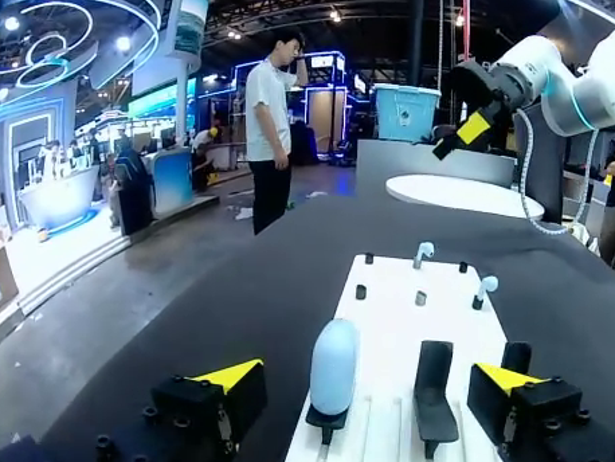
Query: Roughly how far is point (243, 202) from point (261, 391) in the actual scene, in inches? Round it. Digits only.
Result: 138
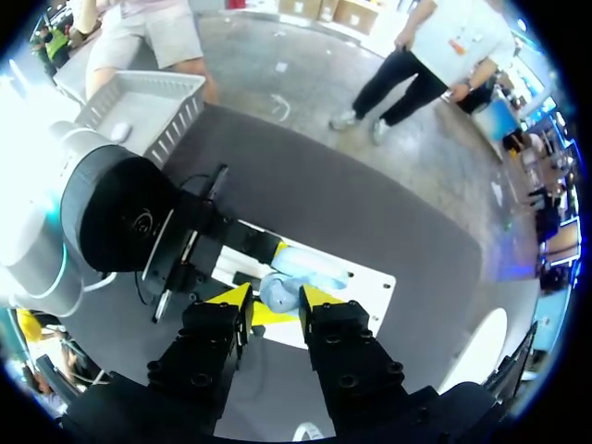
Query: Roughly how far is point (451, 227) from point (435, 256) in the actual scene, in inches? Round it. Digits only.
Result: 4
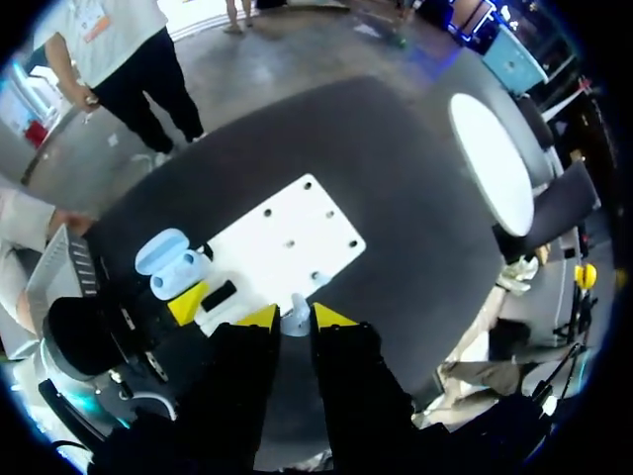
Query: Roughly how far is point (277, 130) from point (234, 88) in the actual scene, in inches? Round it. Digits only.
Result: 48
